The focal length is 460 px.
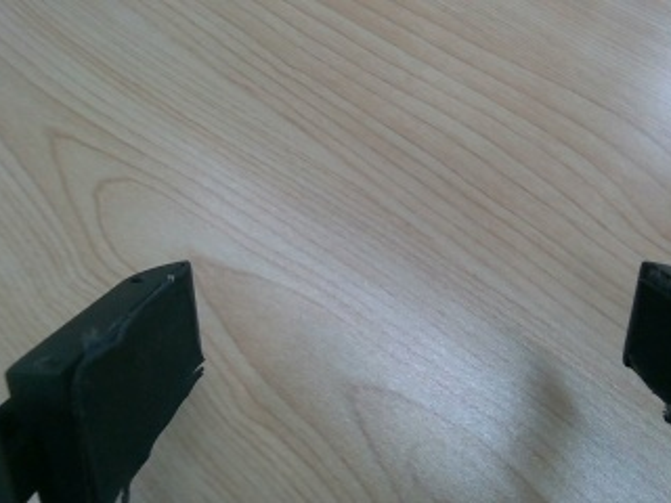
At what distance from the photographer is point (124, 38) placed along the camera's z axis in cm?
17.9

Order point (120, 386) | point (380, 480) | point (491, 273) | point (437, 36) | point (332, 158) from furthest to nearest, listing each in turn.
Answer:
point (437, 36) → point (332, 158) → point (491, 273) → point (380, 480) → point (120, 386)

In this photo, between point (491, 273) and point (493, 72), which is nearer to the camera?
point (491, 273)

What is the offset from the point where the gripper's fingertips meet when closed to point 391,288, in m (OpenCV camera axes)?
(-0.002, 0.004, 0.013)

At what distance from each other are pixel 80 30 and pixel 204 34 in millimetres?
48

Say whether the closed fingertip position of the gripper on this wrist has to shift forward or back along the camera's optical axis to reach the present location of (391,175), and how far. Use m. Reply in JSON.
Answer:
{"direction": "forward", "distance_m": 0.032}

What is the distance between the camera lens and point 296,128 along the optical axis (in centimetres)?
15.4

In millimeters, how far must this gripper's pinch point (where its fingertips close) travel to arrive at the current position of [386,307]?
14

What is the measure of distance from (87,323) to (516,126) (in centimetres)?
13.9

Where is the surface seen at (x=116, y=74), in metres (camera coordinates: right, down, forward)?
(-0.078, -0.064, 0.169)

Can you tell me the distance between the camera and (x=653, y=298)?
0.247 ft

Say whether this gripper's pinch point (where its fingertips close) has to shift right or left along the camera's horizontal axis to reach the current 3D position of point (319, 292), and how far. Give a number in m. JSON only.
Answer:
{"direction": "left", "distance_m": 0.022}

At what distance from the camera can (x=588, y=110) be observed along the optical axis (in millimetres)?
154

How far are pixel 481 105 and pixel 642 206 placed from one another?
0.06 metres

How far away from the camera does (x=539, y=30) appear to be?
0.18 metres

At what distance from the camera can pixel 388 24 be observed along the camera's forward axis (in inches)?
7.04

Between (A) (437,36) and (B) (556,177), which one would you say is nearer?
(B) (556,177)

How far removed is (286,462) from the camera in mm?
106

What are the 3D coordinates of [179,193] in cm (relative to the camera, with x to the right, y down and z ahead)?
(-4.7, -1.8, 14.2)

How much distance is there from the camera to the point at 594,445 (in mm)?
104

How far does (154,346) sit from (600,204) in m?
0.13

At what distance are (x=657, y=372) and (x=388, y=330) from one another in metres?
0.06

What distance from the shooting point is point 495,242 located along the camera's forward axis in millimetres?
130

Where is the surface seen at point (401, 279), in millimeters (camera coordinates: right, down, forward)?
(19, 8, 126)

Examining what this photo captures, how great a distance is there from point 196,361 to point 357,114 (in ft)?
0.34

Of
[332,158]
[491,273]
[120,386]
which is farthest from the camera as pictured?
[332,158]

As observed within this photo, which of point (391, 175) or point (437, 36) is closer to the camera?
point (391, 175)
